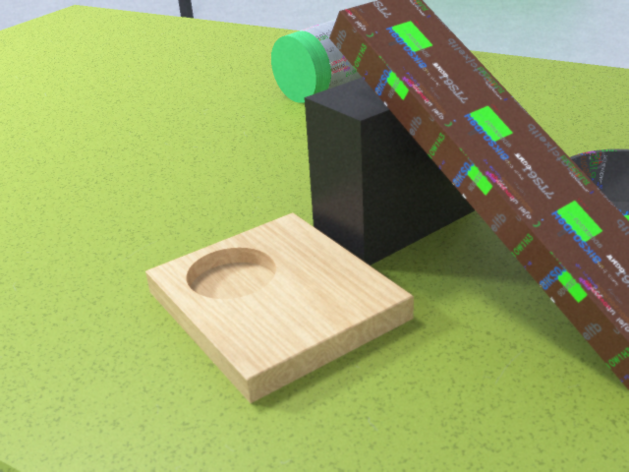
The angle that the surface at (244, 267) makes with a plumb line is 89°.
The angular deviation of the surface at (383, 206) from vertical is 0°.
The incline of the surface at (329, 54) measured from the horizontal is 62°.
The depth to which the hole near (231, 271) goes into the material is 9 millimetres.
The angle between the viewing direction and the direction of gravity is 58°.
